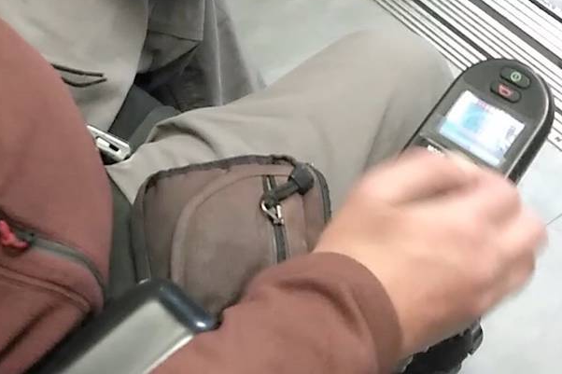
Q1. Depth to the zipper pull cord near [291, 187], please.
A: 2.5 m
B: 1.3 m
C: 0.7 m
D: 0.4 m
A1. B

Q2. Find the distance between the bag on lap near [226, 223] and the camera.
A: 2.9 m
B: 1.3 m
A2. B

